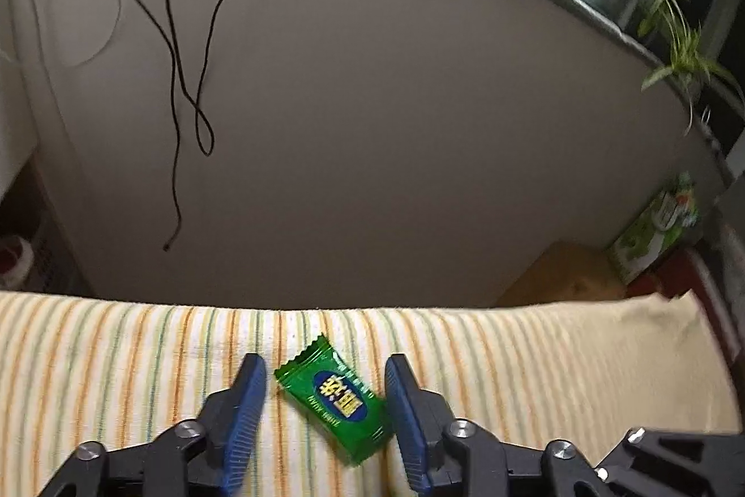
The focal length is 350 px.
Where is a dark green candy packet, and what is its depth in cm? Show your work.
Pixel: (334, 396)
Endpoints: (317, 419), (360, 379)
Size in pixels = √((360 - 317)² + (419 - 379)²) = 59 px
Real size ≈ 2.1 cm
Distance = focal length × real size / size in pixels = 350 × 2.1 / 59 = 12.5 cm
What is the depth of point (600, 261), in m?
0.64
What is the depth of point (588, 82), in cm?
32.6
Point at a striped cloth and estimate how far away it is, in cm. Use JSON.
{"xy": [49, 350], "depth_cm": 10.6}
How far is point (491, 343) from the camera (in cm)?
15.2
